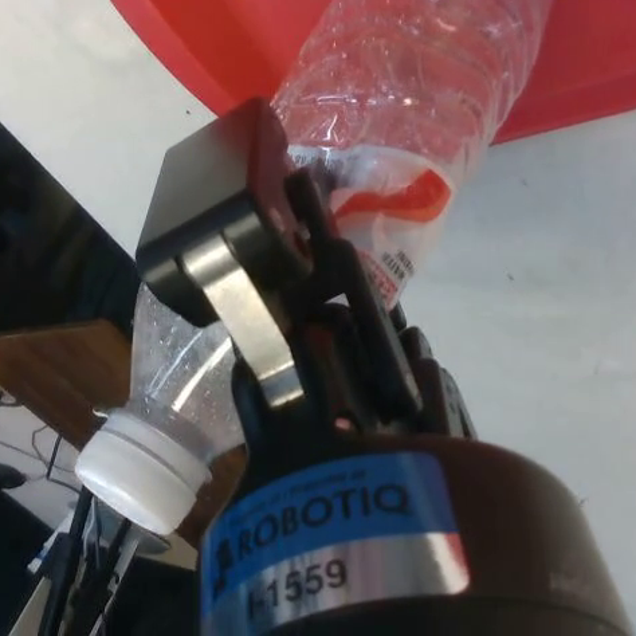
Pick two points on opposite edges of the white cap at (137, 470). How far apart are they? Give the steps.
Real span ≈ 4.4 cm
Opposite edges: (92, 440), (191, 506)
Apparent span = √((191 − 92)² + (506 − 440)²) = 119 px
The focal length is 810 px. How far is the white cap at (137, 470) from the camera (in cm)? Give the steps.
Depth = focal length × real span ÷ apparent span = 810 × 4.4 ÷ 119 = 29.9 cm
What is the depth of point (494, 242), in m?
0.432
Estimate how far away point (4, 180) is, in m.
1.642
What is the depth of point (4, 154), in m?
1.650
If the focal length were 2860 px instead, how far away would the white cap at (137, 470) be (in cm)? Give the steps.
Depth = focal length × real span ÷ apparent span = 2860 × 4.4 ÷ 119 = 105.7 cm
